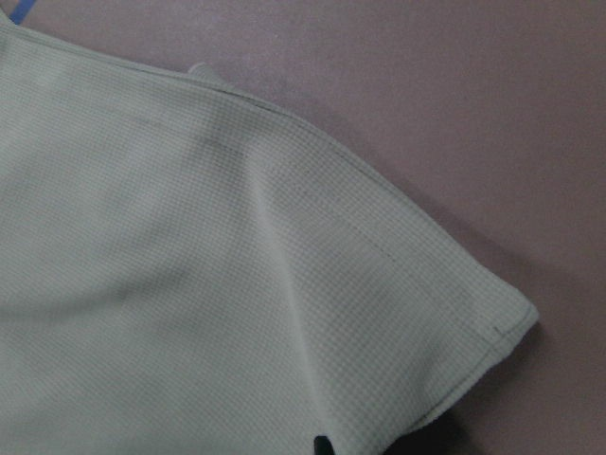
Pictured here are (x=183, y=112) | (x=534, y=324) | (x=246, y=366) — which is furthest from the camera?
(x=183, y=112)

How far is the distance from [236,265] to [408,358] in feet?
0.276

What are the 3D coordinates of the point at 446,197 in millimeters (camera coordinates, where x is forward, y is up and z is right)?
(182, 12, 59)

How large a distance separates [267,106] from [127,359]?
13.5 cm

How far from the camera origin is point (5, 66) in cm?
24.3

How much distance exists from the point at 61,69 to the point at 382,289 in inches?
8.04

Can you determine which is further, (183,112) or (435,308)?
(183,112)

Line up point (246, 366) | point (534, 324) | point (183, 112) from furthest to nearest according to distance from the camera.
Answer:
1. point (183, 112)
2. point (246, 366)
3. point (534, 324)

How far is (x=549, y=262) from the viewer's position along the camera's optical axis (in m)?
0.170

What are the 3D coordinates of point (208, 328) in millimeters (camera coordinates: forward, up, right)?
(198, -46, -43)

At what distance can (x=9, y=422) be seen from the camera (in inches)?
8.53

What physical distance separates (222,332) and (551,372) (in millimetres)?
134

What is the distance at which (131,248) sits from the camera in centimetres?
21.2

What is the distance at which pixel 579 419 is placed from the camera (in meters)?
0.160

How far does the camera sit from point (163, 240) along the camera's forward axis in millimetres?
208

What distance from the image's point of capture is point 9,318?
22.4cm

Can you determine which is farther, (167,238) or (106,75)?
(106,75)

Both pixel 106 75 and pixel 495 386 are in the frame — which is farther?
pixel 106 75

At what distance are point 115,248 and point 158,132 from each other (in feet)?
0.200

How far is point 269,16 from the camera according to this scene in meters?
0.215

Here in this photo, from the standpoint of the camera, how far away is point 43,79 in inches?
9.34

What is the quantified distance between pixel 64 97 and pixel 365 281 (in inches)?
7.33

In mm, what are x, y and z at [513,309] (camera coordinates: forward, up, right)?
(163, -31, 78)
